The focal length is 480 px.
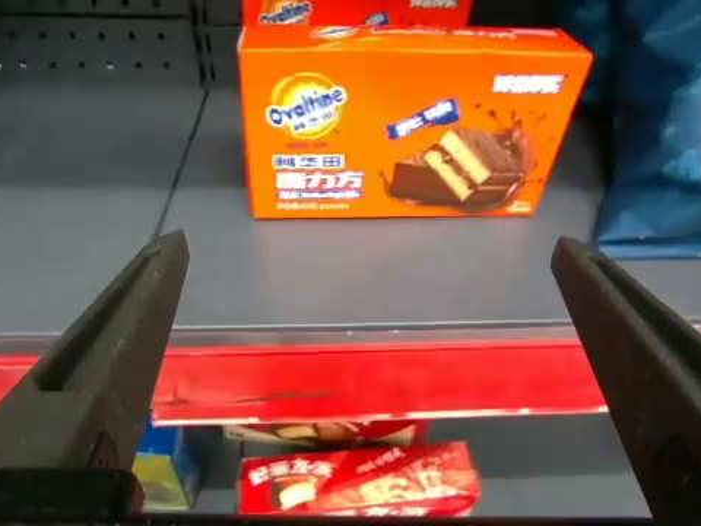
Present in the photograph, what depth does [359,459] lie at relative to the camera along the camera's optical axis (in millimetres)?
500

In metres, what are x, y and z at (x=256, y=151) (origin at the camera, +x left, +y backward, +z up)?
(0.052, -0.262, 0.062)

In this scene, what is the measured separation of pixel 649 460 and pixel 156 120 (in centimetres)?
38.7

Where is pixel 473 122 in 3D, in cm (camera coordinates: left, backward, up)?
(-6.7, -26.1, 7.7)

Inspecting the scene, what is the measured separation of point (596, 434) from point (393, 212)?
0.529 metres

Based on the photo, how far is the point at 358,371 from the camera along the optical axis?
0.233 meters

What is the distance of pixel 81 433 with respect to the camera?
0.068 metres

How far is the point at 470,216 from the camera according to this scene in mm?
303

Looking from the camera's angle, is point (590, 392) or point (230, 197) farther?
point (230, 197)

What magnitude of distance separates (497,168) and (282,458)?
373mm

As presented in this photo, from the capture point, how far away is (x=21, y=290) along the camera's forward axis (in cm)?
24.1

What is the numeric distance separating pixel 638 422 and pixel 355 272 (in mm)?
182

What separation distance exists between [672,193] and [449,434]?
1.450 ft

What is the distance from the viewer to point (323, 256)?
0.271 meters

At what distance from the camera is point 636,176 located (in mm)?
292

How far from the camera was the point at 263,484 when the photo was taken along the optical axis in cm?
47.5

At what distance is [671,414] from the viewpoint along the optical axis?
0.262 feet

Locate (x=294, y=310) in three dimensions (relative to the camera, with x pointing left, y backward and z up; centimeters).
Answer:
(2.8, -24.0, -2.4)

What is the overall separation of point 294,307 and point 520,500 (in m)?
0.487

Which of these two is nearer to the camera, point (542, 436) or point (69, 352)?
point (69, 352)

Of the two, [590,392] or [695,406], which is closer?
[695,406]

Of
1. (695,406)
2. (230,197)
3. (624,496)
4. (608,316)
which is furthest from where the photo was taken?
(624,496)

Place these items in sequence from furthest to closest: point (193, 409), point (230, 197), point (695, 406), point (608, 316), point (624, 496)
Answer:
point (624, 496) > point (230, 197) > point (193, 409) > point (608, 316) > point (695, 406)
